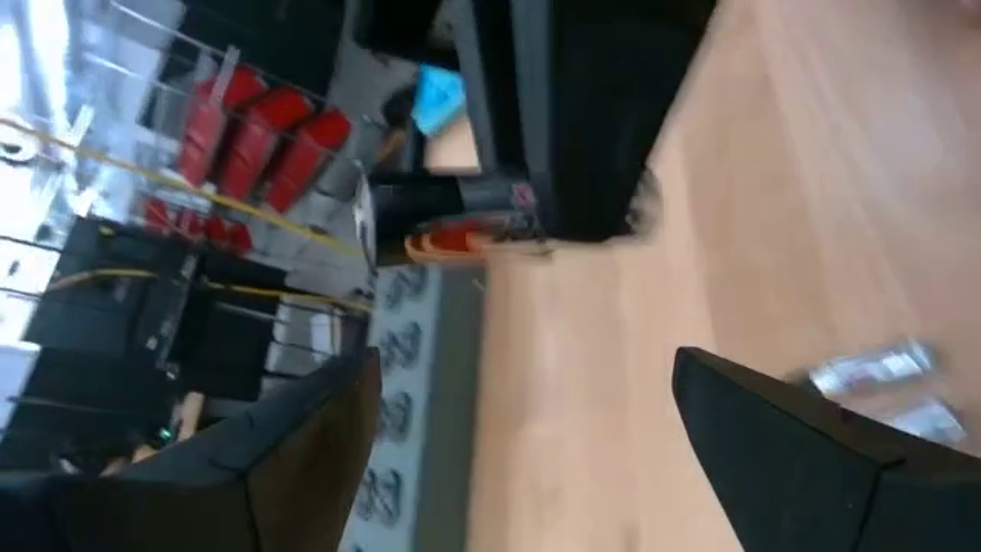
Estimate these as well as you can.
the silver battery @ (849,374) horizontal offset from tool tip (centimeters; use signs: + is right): +10.4
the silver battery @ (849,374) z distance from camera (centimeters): 15.8
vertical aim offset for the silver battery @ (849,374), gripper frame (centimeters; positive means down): +2.7
